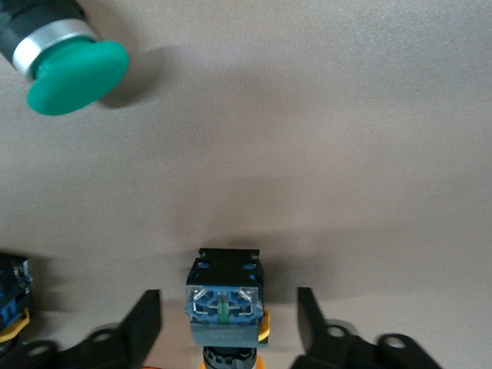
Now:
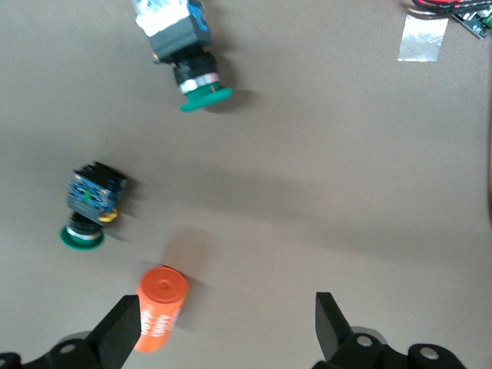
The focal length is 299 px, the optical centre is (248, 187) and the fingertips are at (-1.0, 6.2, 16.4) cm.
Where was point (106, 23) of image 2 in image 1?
out of view
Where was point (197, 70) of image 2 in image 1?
[30, 16]
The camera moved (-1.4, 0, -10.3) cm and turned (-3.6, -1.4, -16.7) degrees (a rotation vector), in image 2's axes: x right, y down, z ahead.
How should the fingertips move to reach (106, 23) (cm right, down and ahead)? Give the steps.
Same point in image 1: out of view, so can't triangulate
Estimated depth ≈ 21.9 cm
Right of the camera ≈ -10.5 cm
Down from the camera ≈ -12.2 cm
From the fingertips = (right, down, depth) - fingertips = (-10.5, -12.2, 21.9) - (-1.0, 6.2, 16.4) = (-9.5, -18.4, 5.5) cm
Between the fingers? no
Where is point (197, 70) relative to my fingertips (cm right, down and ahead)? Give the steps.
Same point in image 1: (30, 16)
Lens distortion: small
Without the rotation = (30, 16) rotated by (3.6, 1.4, 16.7) degrees = (94, -64)
Parallax in y = -64 - 70 = -134 px
Pixels from centre = -64 - 187 = -251 px
Depth = (focal length * move down - pixels from centre * move ahead) / parallax = (299 * 0 - (-251) * (-10.3)) / (-134) = (0 - 2585.3) / (-134) = -2585.3 / (-134) = 19.3 cm
Right of the camera = (x - centre x) * depth / focal length = (197 - 248) * 19.3 / 299 = -3.3 cm
Down from the camera = (y - centre y) * depth / focal length = (70 - 187) * 19.3 / 299 = -7.6 cm
From the fingertips = (right, down, depth) - fingertips = (-3.3, -7.6, 19.3) - (-1.0, 6.2, 16.4) = (-2.3, -13.8, 2.9) cm
Between the fingers? no
